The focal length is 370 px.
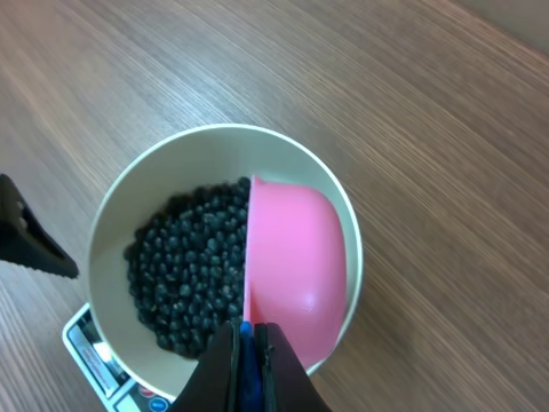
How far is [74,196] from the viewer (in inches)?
13.89

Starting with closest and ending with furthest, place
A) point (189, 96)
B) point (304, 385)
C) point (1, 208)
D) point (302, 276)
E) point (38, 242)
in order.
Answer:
point (304, 385) → point (302, 276) → point (1, 208) → point (38, 242) → point (189, 96)

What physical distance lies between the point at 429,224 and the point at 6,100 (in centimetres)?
45.7

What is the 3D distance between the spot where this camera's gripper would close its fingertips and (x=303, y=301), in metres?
0.029

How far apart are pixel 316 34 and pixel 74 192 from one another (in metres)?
0.286

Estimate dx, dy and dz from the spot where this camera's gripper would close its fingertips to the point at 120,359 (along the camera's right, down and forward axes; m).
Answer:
(-0.082, 0.053, 0.111)

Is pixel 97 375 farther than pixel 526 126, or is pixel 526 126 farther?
pixel 526 126

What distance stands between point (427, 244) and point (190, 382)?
0.911 ft

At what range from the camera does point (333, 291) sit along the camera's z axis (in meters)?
0.124

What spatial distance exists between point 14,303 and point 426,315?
0.361 metres

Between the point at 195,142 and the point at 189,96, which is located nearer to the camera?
the point at 195,142

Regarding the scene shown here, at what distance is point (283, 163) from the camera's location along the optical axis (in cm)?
24.5

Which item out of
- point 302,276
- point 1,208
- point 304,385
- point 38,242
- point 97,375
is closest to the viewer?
point 304,385

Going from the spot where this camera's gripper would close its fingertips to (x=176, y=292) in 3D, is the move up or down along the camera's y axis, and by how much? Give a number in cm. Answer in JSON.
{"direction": "down", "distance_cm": 2.6}

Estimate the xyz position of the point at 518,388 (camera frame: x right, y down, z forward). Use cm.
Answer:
(17.2, 12.9, 27.2)

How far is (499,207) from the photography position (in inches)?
12.05

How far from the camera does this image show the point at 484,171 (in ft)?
1.034

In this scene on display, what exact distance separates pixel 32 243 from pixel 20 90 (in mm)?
283

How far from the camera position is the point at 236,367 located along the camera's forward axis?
0.070m

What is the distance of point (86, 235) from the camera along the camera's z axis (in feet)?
1.117

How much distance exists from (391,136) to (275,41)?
153 mm

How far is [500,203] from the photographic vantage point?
307mm

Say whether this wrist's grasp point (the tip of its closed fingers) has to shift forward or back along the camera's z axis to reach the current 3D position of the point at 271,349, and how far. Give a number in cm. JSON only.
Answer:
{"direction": "back", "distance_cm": 1.9}

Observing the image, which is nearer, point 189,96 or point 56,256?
point 56,256

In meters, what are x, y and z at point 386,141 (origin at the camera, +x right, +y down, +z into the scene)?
(0.097, -0.057, 0.332)

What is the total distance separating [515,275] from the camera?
0.292 meters

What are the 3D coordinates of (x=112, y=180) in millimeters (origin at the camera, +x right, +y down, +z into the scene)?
(-158, -25, 353)
